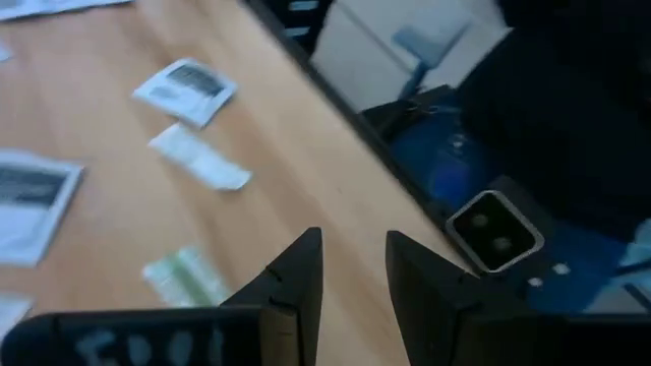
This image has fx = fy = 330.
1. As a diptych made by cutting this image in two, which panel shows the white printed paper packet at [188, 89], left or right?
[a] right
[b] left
[b] left
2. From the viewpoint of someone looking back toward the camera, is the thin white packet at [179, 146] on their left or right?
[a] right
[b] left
[a] right
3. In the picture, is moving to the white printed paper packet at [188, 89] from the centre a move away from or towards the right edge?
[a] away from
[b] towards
[a] away from
